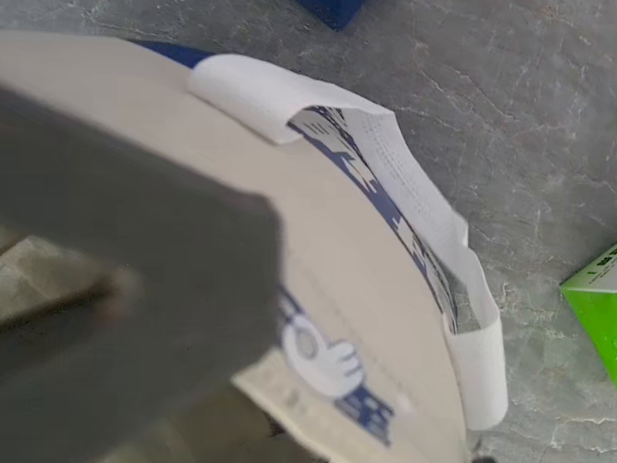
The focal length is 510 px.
**How far back from the lens is the point at (583, 57) (mm)?**
410 millimetres

**How far back from the lens is the point at (604, 107) (mm)?**
407 millimetres

**How far back from the lens is the point at (522, 427) (mm)?**
389 millimetres

**How far back from the lens is the point at (576, 146) (mm)?**
404 millimetres

**How far back from the lens is the point at (525, 224) (mm)?**
399 millimetres

**How far back from the lens is the point at (559, 280) (mm)?**
397 millimetres

